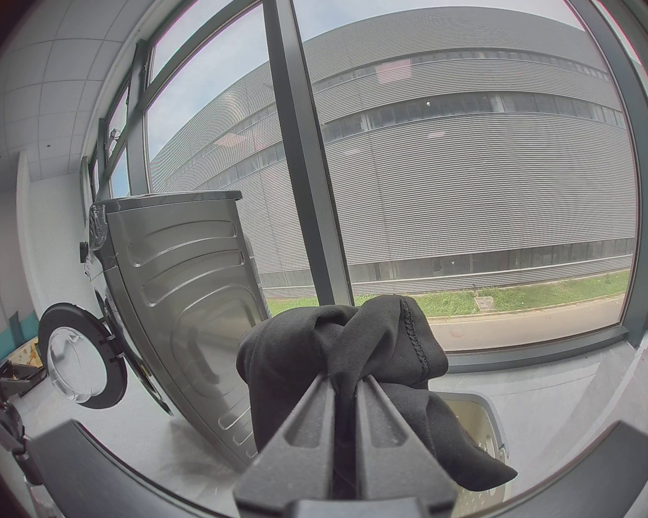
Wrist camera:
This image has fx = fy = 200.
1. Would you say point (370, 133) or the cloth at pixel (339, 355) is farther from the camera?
point (370, 133)
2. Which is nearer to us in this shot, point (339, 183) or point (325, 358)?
point (325, 358)
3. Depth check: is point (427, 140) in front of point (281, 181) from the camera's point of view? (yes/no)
yes
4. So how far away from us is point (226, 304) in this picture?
49.0 centimetres
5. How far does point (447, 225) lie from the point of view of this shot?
58.6 centimetres
